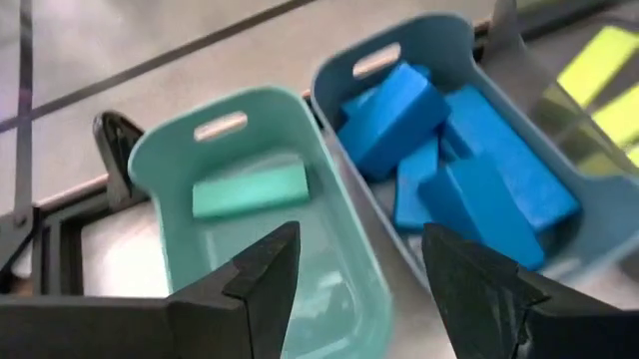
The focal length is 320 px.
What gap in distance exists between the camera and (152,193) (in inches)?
7.39

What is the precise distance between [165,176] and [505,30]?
24.2 cm

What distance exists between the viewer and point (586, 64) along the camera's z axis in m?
0.214

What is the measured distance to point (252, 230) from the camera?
0.212 metres

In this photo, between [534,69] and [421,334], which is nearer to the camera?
[421,334]

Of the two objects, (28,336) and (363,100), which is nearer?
(28,336)

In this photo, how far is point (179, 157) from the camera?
19.4 centimetres

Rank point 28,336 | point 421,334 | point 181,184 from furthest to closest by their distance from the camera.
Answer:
point 181,184 → point 421,334 → point 28,336

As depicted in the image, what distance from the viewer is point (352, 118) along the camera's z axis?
0.634 feet

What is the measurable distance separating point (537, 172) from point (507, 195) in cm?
2.7

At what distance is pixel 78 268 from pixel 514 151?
0.938 feet

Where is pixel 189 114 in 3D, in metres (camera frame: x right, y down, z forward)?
(-0.075, -0.039, 0.182)

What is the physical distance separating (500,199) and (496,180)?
0.39 inches

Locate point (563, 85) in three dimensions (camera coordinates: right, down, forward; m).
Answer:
(0.159, -0.064, 0.211)

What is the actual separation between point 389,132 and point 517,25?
0.425ft

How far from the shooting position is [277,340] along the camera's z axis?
81mm

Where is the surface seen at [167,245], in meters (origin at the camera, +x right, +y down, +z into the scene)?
(-0.088, 0.036, 0.181)

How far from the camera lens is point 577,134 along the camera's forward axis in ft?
0.638

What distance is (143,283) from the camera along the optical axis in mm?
212

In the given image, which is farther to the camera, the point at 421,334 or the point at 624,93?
the point at 624,93

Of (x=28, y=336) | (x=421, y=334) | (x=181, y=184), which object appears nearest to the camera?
(x=28, y=336)

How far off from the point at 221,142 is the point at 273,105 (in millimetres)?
43

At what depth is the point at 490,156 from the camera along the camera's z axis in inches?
7.05
